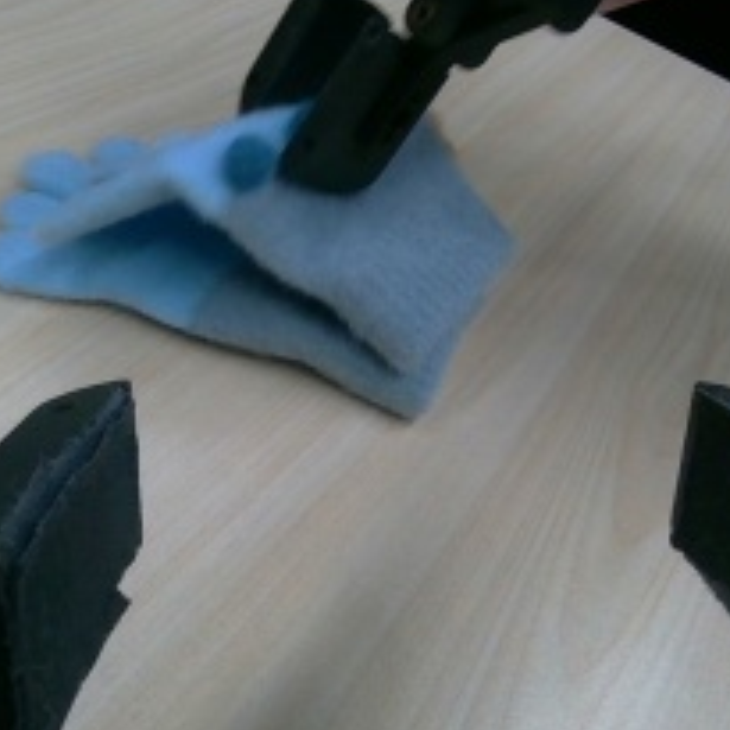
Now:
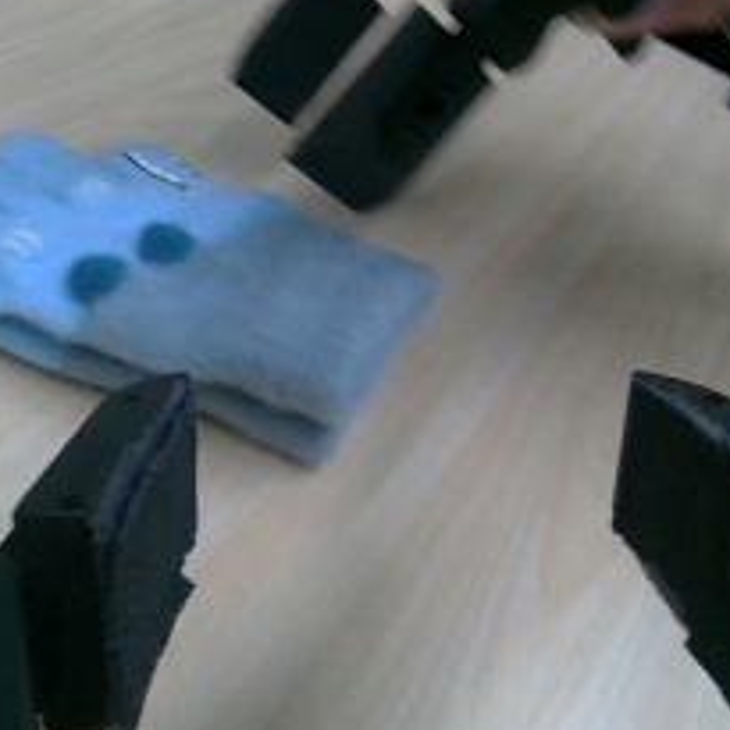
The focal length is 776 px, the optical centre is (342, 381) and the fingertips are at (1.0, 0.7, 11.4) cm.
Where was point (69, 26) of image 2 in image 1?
[153, 42]
